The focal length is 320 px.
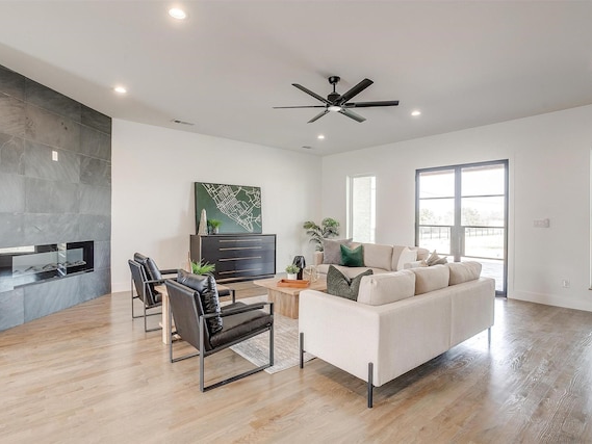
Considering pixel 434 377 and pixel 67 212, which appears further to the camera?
pixel 67 212

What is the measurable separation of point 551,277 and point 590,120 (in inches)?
99.6

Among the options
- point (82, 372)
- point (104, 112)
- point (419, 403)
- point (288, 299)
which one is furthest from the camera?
point (104, 112)

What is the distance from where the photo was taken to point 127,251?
238 inches

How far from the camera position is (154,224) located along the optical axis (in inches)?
250

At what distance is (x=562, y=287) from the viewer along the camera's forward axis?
5.15 m

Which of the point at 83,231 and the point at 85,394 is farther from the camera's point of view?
the point at 83,231

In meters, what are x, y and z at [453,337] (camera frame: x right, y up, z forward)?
(1.52, -1.11, 3.06)

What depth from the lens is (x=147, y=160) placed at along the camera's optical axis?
625cm

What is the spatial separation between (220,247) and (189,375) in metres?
3.81

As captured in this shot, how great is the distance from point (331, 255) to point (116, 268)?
160 inches

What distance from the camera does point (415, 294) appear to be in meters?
2.90

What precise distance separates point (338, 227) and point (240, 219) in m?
2.82

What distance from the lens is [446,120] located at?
5.66 meters

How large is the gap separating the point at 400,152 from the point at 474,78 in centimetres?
342

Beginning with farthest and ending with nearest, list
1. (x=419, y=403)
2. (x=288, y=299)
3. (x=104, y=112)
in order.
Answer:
(x=104, y=112) > (x=288, y=299) > (x=419, y=403)

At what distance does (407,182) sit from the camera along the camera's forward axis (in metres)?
7.23

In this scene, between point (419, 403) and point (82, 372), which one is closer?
point (419, 403)

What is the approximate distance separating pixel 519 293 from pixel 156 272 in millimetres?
5958

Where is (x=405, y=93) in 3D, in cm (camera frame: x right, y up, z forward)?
(153, 180, 444)

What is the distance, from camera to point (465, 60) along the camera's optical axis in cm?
350

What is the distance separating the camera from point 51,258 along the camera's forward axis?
4.69 meters

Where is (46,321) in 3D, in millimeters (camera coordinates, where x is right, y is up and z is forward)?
(-3301, -1320, 4244)
